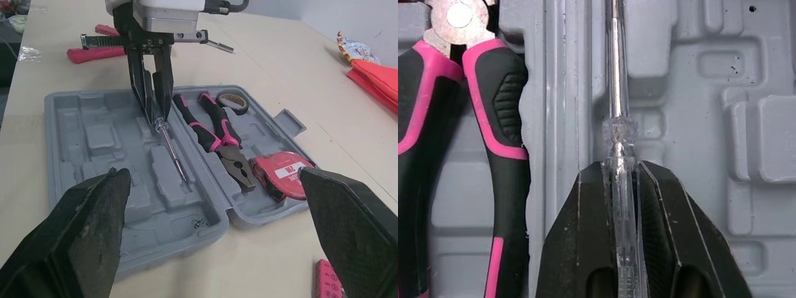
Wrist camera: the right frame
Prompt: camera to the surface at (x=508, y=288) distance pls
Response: 0.10 m

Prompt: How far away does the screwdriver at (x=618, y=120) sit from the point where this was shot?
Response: 0.10 m

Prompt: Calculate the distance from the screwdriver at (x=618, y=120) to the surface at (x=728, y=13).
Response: 0.06 m

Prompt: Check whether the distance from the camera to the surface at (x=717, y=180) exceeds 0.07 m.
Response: yes

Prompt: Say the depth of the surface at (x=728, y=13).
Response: 0.11 m

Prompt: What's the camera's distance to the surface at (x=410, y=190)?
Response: 0.11 m

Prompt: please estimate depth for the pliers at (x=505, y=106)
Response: 0.10 m

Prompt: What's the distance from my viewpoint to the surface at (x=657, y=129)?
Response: 0.12 m

